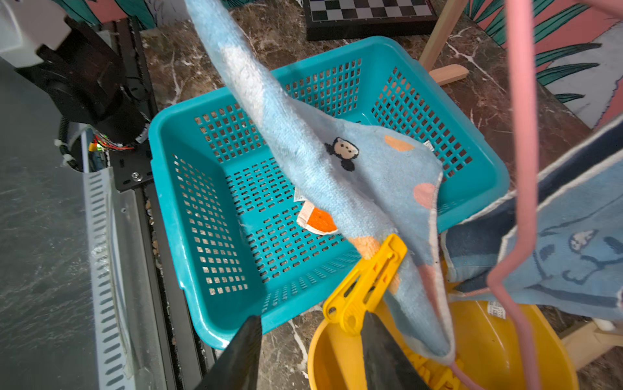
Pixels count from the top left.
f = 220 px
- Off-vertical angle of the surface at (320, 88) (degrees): 10
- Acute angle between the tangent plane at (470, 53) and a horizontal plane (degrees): 0
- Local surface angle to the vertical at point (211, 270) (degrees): 13
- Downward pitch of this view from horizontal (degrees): 66
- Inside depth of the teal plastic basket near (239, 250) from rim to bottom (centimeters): 10.5
